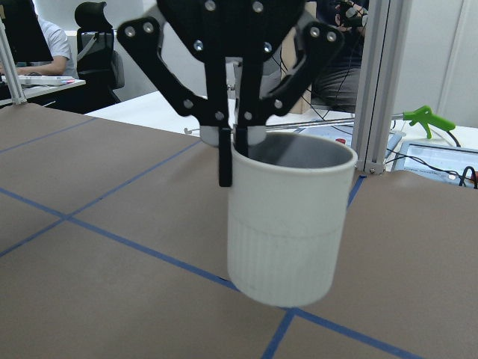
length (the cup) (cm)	13.0
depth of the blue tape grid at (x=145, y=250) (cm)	49.0
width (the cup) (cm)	7.8
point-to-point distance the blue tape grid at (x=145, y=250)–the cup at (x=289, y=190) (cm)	34.3
